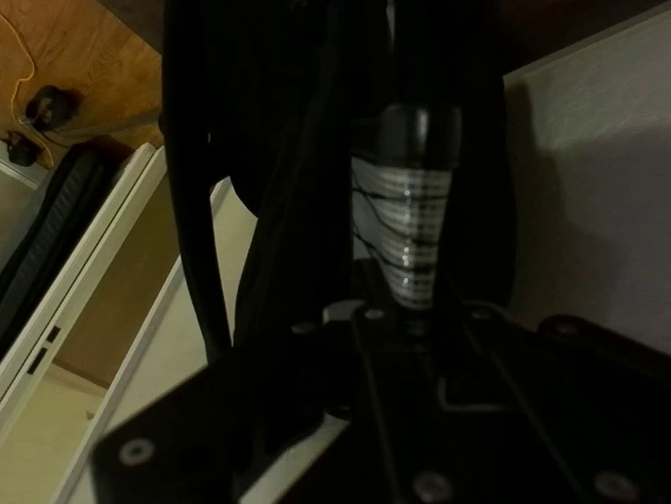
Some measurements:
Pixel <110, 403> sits 82.6 cm from the camera.
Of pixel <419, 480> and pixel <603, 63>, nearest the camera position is pixel <419, 480>.
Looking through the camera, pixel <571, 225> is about 39.8 cm away.
